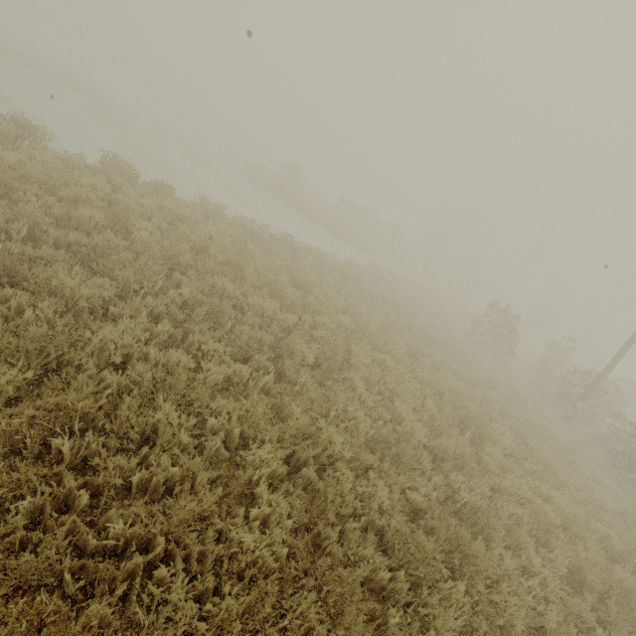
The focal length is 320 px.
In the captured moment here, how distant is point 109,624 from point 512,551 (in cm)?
553

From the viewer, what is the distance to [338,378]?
6.62 meters

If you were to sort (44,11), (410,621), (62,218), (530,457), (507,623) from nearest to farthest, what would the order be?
(410,621), (507,623), (62,218), (530,457), (44,11)

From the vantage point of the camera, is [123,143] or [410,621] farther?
[123,143]

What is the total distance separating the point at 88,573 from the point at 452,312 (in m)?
23.3

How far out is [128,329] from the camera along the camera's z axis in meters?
4.53

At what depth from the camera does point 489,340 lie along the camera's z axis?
66.6 ft

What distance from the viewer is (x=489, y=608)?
4020 millimetres

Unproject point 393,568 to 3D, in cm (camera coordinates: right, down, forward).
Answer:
(96, 320, 406)

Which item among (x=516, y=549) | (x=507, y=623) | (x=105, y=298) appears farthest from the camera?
(x=516, y=549)

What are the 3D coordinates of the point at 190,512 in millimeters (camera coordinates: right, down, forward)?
(-1245, 1895, 3102)

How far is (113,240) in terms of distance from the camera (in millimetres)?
5691

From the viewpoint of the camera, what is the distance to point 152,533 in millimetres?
2762

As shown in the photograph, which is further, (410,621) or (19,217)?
(19,217)

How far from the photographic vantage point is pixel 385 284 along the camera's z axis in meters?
16.8

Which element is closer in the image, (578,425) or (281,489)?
(281,489)

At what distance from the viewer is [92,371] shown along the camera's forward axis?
12.3 ft

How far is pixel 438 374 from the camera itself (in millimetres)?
10242

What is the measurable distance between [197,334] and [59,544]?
3.17m

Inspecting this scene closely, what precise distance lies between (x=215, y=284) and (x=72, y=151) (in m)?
8.04

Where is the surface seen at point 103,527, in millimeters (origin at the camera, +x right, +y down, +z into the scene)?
(-1893, 1849, 2811)

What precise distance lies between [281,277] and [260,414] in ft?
17.1

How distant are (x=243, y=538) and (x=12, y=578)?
1.78 metres
